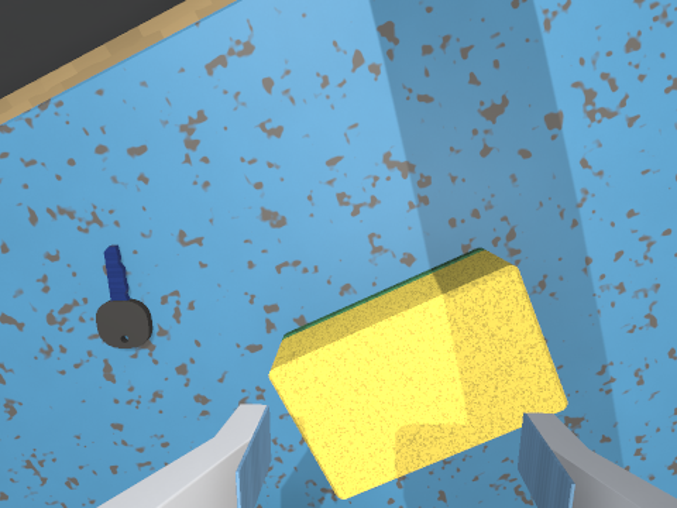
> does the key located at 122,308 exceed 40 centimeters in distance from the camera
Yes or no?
no
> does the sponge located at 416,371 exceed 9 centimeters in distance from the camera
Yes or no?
yes
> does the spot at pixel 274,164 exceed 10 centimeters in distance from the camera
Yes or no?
yes
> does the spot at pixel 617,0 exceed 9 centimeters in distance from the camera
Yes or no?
yes
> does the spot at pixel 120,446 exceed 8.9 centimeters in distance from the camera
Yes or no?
yes
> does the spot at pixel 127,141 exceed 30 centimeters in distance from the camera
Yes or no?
no
